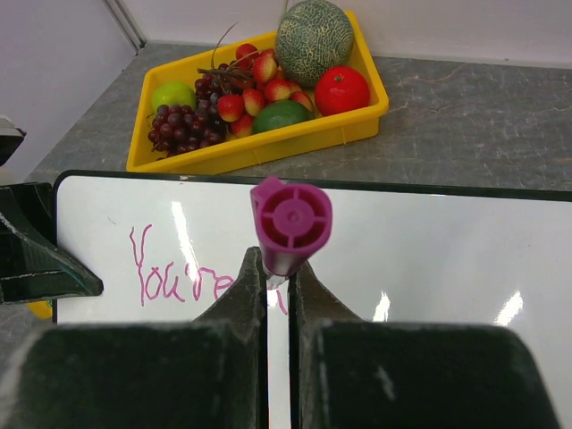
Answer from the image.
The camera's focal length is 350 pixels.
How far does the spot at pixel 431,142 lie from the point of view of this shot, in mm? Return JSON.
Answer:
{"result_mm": 468}
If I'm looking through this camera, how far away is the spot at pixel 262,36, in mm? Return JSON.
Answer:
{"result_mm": 579}
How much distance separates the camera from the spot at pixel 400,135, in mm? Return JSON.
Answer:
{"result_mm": 486}
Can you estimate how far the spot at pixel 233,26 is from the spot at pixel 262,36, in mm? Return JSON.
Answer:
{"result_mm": 172}
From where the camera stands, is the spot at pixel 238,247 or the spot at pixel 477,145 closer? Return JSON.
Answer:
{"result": "spot at pixel 238,247"}
